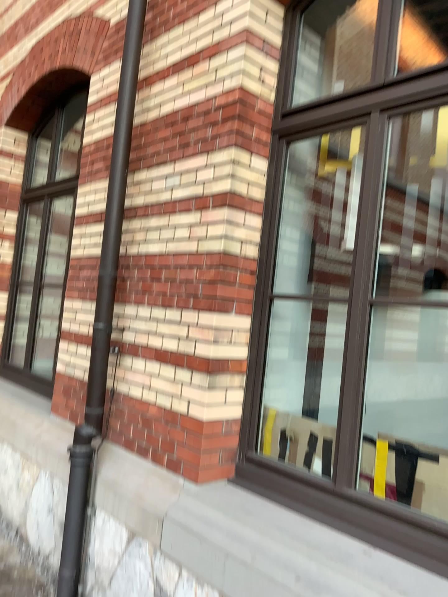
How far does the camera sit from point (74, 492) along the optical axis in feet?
8.71

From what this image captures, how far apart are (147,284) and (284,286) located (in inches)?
29.4

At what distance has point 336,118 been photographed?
221 cm

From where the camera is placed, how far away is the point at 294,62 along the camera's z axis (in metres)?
2.57

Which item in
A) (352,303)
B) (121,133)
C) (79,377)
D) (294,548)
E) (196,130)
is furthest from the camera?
(79,377)

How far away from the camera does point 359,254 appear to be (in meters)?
2.04

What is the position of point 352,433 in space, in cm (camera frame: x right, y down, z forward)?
(53, 58, 203)

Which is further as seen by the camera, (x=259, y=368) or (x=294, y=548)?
(x=259, y=368)

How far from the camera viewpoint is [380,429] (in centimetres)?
238

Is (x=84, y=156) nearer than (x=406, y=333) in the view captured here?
No

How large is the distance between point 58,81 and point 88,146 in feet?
3.99

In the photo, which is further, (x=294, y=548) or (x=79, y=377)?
(x=79, y=377)

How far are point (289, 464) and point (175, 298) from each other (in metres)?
0.96

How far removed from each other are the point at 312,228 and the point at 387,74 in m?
0.83

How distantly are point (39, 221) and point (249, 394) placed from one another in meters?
3.03

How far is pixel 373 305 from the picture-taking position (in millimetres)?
2055

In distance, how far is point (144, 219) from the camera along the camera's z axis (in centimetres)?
277

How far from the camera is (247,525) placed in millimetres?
1957

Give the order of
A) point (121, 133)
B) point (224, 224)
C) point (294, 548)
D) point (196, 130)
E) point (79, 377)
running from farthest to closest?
point (79, 377)
point (121, 133)
point (196, 130)
point (224, 224)
point (294, 548)

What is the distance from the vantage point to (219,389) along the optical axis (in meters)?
2.33

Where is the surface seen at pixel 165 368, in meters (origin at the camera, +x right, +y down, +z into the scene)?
(-0.29, 0.39, 2.51)

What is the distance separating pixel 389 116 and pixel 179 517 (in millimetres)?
1925

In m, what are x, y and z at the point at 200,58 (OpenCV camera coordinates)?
(-0.12, -1.22, 2.59)
